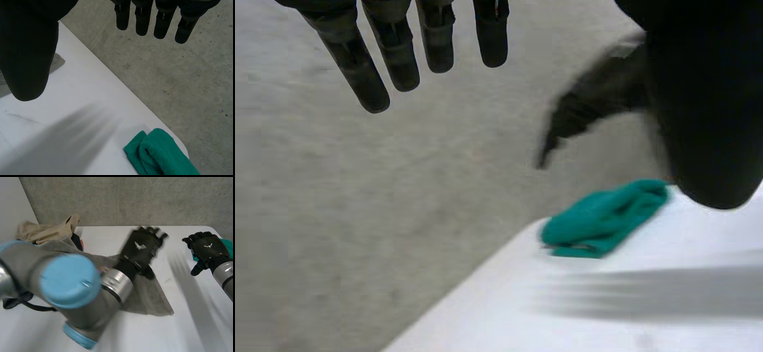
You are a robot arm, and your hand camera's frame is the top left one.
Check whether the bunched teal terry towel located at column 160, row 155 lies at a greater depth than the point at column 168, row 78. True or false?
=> False.
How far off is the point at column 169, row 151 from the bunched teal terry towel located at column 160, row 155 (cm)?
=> Estimated: 7.7 centimetres.
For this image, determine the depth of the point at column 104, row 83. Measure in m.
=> Looks like 0.532 metres.
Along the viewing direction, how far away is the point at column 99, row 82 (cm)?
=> 50.3 centimetres or so.
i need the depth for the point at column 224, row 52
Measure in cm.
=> Somewhere near 53.2 centimetres.
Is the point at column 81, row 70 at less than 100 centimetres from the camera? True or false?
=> True.
